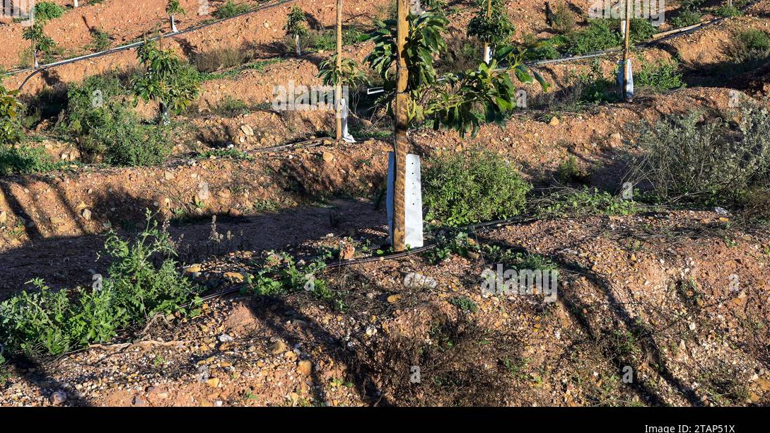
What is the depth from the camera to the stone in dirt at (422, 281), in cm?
778.9
